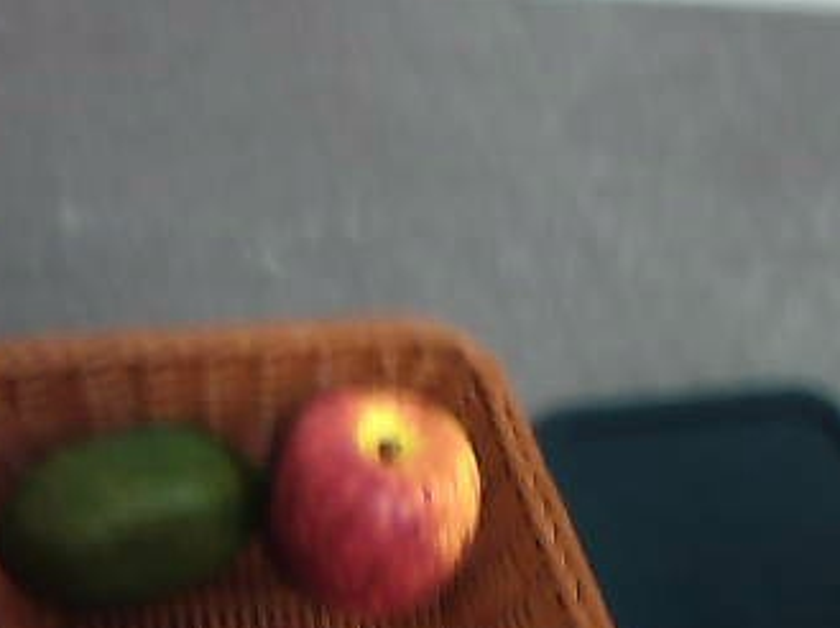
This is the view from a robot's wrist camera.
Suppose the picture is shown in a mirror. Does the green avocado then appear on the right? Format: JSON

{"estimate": "yes"}

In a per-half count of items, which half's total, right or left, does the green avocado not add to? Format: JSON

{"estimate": "right"}

